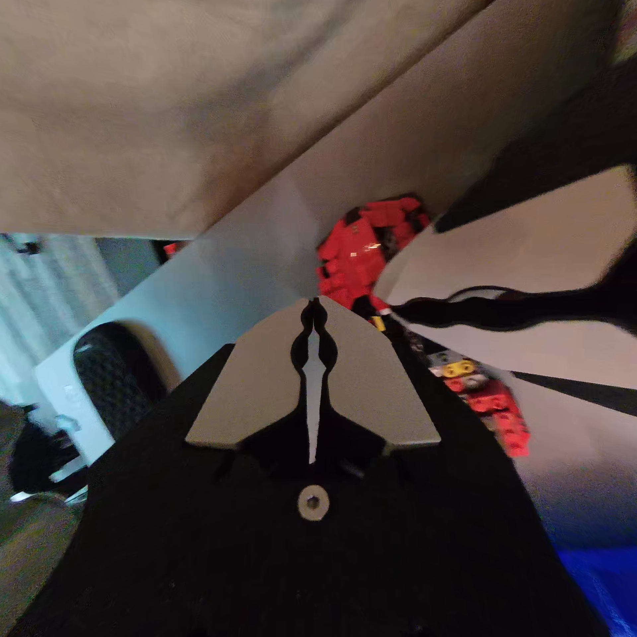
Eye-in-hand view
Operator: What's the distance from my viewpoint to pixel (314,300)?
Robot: 12.3 centimeters from the camera.
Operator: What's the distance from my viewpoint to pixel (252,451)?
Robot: 6.4 centimeters from the camera.
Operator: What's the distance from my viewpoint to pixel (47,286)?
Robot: 163.9 centimeters from the camera.
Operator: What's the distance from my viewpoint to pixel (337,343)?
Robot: 9.6 centimeters from the camera.
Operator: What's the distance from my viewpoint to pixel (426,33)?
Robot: 13.3 centimeters from the camera.
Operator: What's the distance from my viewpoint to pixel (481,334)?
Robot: 9.8 centimeters from the camera.
